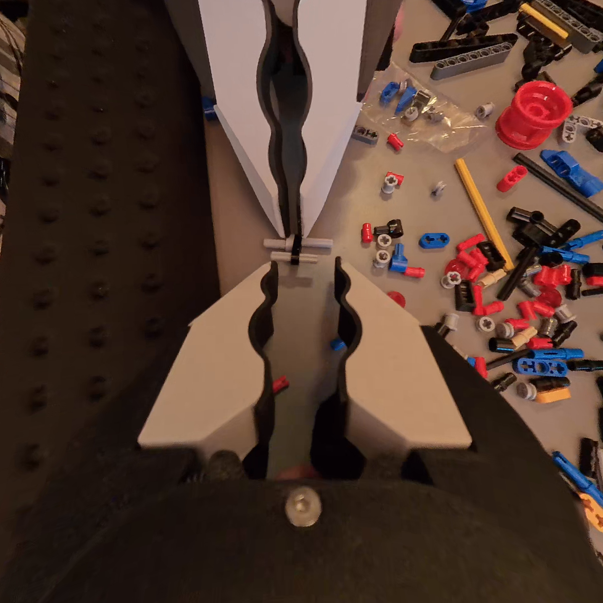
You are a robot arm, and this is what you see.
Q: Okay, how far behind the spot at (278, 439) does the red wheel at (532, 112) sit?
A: about 33 millimetres
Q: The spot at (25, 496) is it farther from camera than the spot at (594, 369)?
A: no
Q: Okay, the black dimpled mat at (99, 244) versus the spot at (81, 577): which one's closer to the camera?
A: the spot at (81, 577)
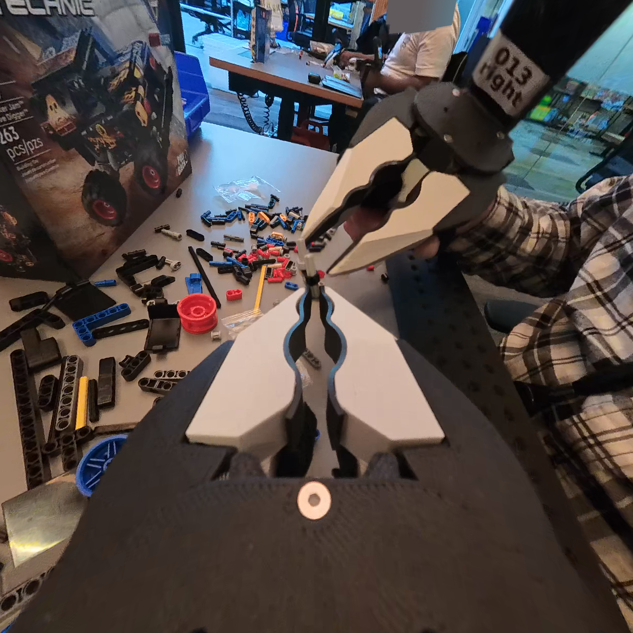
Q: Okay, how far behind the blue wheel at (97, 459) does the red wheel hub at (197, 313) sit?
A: about 84 millimetres
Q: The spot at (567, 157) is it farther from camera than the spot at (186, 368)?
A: yes
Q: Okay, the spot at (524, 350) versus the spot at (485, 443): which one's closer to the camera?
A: the spot at (485, 443)
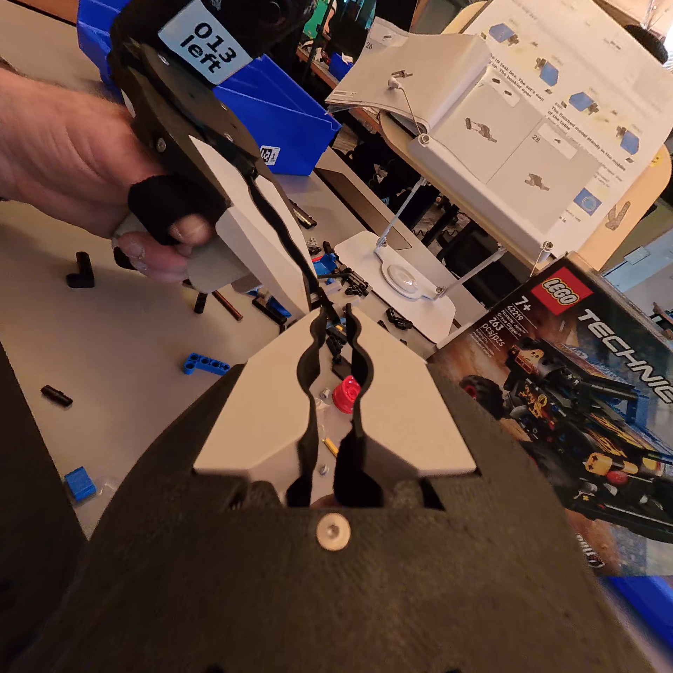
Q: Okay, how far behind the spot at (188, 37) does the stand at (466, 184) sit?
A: about 185 millimetres
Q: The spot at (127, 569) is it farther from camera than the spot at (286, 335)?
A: no
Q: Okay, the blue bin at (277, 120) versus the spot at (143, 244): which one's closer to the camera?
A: the spot at (143, 244)
